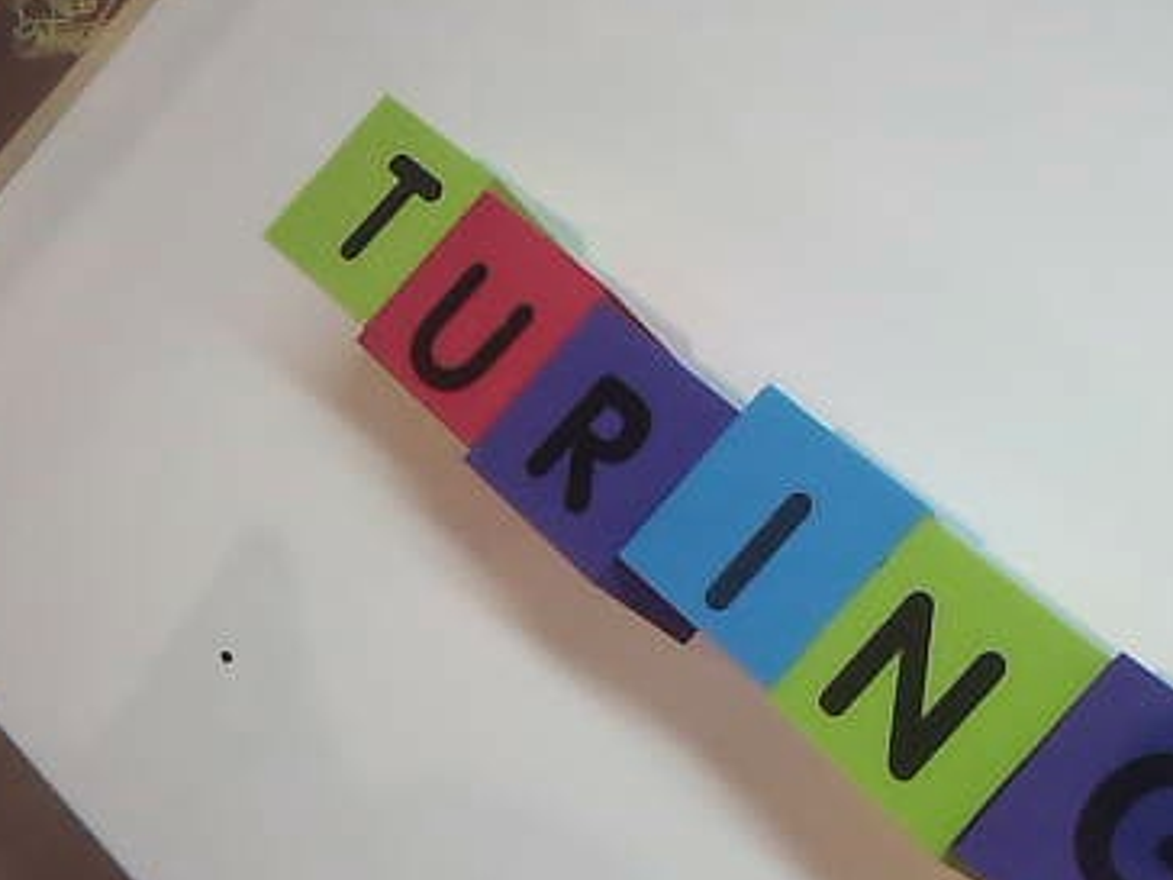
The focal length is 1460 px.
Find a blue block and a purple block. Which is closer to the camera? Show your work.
Blue block: pixel (784, 520), depth ≈ 30.9 cm
Purple block: pixel (1148, 836), depth ≈ 26.2 cm
Comparison: 26.2 < 30.9
Closer: purple block
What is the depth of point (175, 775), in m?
0.408
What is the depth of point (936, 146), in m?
0.387
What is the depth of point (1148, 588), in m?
0.329
